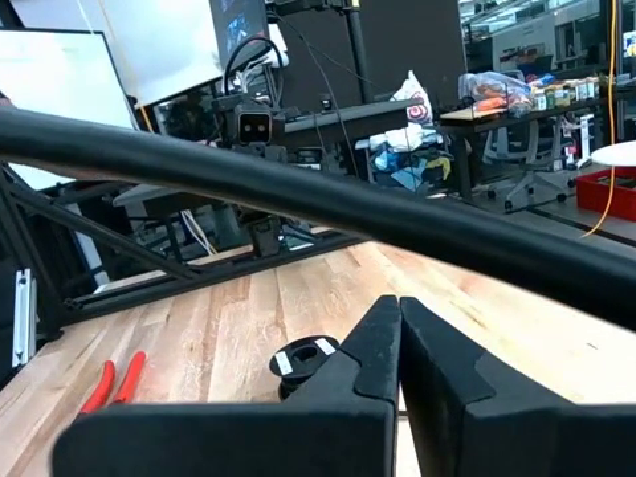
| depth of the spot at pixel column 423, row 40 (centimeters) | 343 |
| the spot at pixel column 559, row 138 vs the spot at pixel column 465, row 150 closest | spot at pixel column 465, row 150 |
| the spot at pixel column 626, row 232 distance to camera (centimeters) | 235 |
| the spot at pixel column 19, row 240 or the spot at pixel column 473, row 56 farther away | spot at pixel column 473, row 56 |
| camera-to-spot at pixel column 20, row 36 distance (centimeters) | 274 |
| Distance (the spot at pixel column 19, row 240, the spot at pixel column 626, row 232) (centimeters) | 281 |
